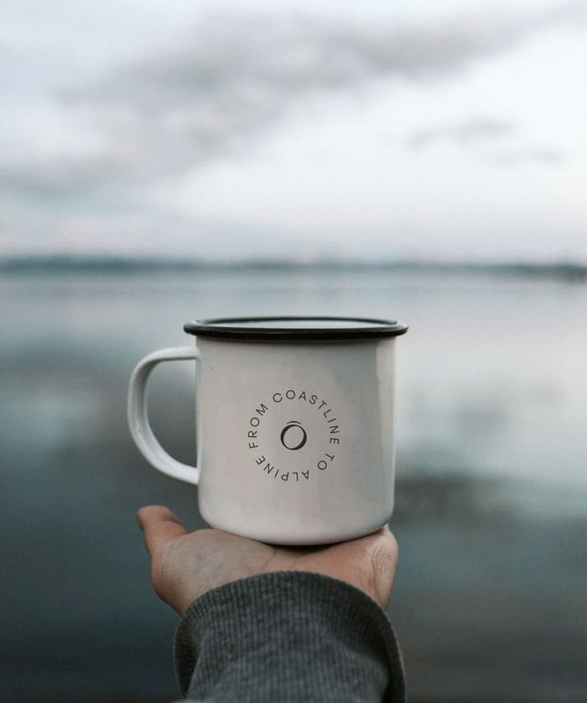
Tell me if the white enamel mug at (287,425) would slide into a 6 centimetres opening without touching the sides. Write 1 for yes and 0 for no. Answer: 0
wondering how long the black mug rim at (294,332) is
Give it in centimeters. Just the number. Answer: 8.9
What's the span of the mug base at (299,537) along its longest direction (centimeters)? Just the number. Answer: 7.1
how far between the black mug rim at (294,332) and the mug handle at (142,415)
Give it in centimeters. Just the number. Answer: 10.3
